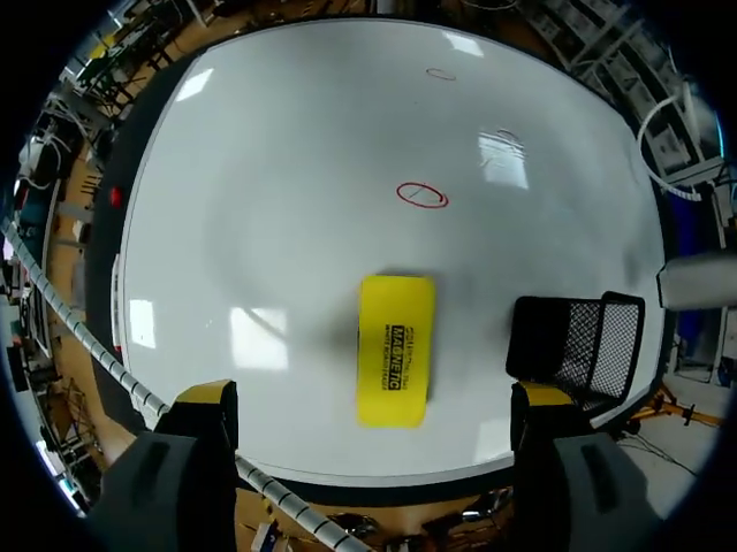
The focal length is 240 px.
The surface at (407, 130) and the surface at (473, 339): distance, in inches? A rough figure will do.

8 in

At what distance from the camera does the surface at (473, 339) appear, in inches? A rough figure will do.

7 in

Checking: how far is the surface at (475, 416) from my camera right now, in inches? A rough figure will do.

7 in

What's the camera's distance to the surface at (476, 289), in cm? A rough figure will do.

19 cm

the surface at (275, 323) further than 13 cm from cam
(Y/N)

Y

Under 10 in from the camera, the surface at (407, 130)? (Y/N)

Y

